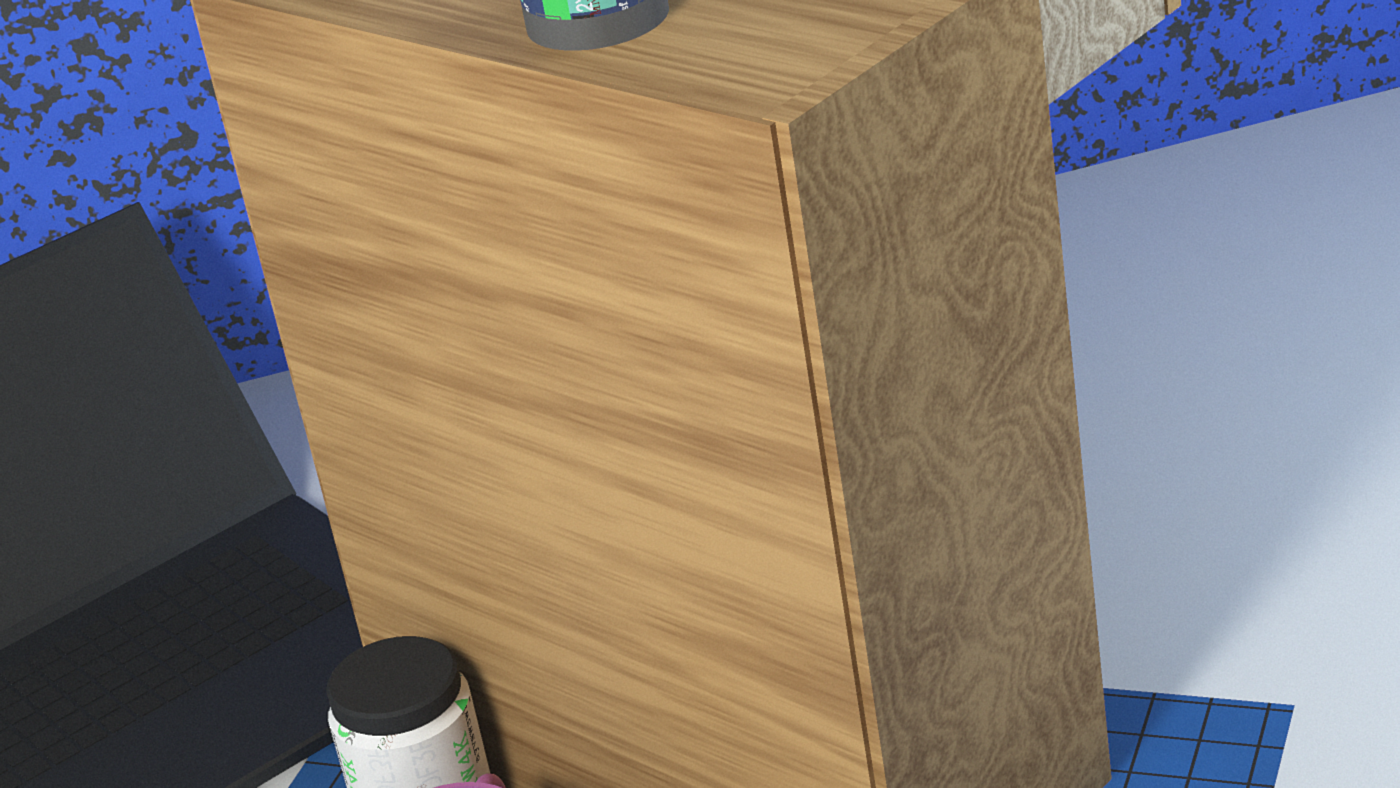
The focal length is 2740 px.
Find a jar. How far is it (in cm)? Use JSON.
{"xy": [404, 717], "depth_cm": 142.6}
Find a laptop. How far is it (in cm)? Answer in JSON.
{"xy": [148, 539], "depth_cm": 176.3}
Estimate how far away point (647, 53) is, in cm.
119.5
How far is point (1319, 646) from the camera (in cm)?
153.5
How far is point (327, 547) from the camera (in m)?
1.751
